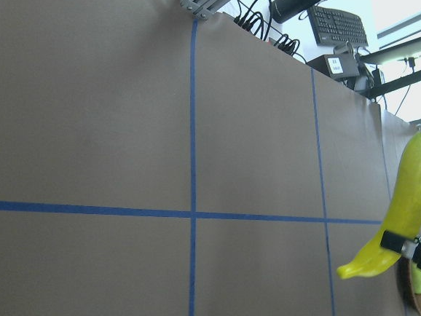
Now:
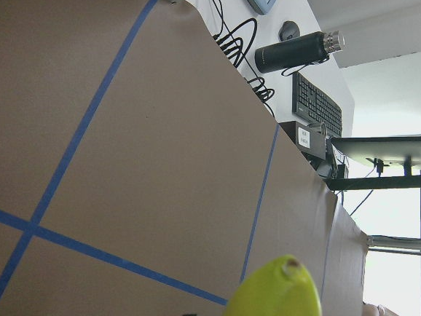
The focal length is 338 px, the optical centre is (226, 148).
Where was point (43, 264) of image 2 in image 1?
[208, 233]
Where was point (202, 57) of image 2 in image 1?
[240, 47]
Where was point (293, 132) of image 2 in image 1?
[325, 66]
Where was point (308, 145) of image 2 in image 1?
[341, 70]
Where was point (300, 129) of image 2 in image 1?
[329, 59]
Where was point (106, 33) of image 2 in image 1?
[178, 70]
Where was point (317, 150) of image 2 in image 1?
[349, 70]
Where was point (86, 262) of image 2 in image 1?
[228, 223]
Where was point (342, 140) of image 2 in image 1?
[371, 55]
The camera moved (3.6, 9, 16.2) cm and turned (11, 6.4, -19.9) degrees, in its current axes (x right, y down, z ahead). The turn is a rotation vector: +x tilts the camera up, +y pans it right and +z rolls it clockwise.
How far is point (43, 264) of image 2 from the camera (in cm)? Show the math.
Match in image 1: (208, 233)
Lens distortion: small
Corrected for the turn = (208, 233) rotated by (-11, -6.4, 19.9) degrees = (126, 288)
Shift in x = 126 − 43 = 83 px
Pixels from centre = 126 − 226 = -100 px
Depth = (focal length × move right − pixels from centre × move ahead) / shift = (338 × 3.6 − (-100) × 16.2) / 83 = (1216.8 − (-1620)) / 83 = 2836.8 / 83 = 34.2 cm
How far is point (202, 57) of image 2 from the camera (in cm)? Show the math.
Match in image 1: (240, 47)
Lens distortion: small
Corrected for the turn = (240, 47) rotated by (-11, -6.4, 19.9) degrees = (224, 118)
Shift in y = 118 − 57 = 61 px
Pixels from centre = 118 − 148 = -30 px
Depth = (focal length × move down − pixels from centre × move ahead) / shift = (338 × 9 − (-30) × 16.2) / 61 = (3042 − (-486)) / 61 = 3528 / 61 = 57.8 cm
